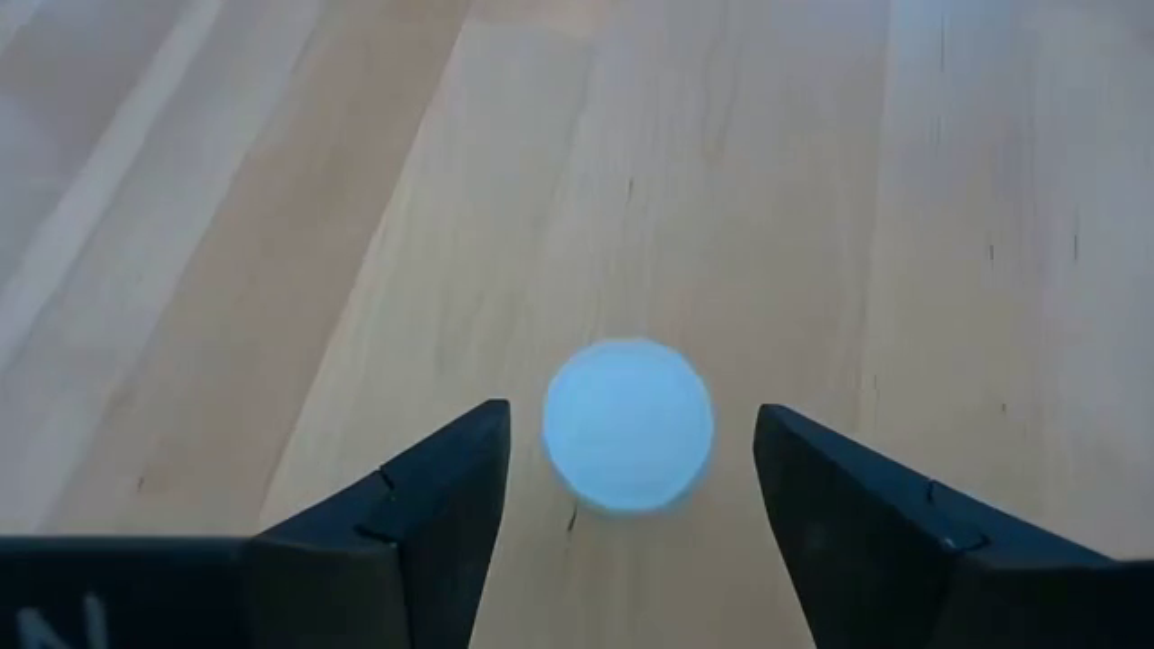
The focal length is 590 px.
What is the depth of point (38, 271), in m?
0.164
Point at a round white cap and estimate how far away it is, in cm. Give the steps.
Location: (628, 428)
Edge pixels: (628, 339), (628, 514)
Span in the image = 514 - 339 = 175 px
Actual span ≈ 2.6 cm
Distance = focal length × actual span / span in the image = 590 × 2.6 / 175 = 8.8 cm
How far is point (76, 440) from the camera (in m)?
0.148
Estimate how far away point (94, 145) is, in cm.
17.9
